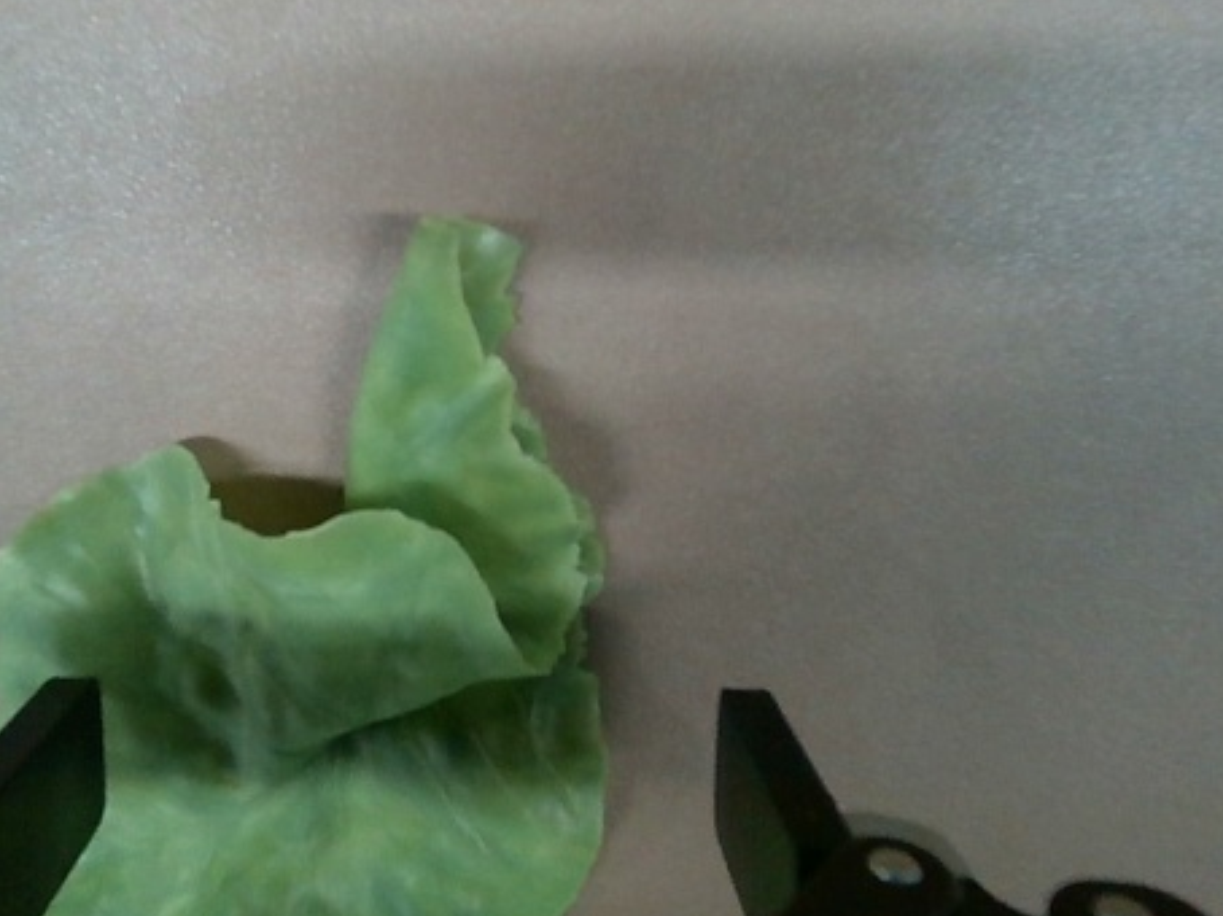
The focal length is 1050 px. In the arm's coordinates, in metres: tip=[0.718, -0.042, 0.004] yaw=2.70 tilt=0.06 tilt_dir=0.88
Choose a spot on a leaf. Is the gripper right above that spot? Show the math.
Leaf: pixel (329, 709)
Where the gripper would land: (411, 737)
Error right in the picture: about -0.011 m
Error up in the picture: about 0.009 m
Picture right, in the arm's axes = (cos(yaw), sin(yaw)) = (cos(2.70), sin(2.70)) = (-0.904, 0.427)
Picture up, in the arm's axes = (-sin(yaw), cos(yaw)) = (-0.427, -0.904)
Move = error right * picture right + error up * picture up = -0.011 * (-0.904, 0.427) + 0.009 * (-0.427, -0.904) = (0.006, -0.013) m
Target = tip + move = (0.718, -0.042) + (0.006, -0.013) = (0.724, -0.055) m
Length of the move = sqrt(0.006^2 + (-0.013)^2) = 0.014 m
Lined up (within 0.02 m)? 0.014 < 0.02, so yes
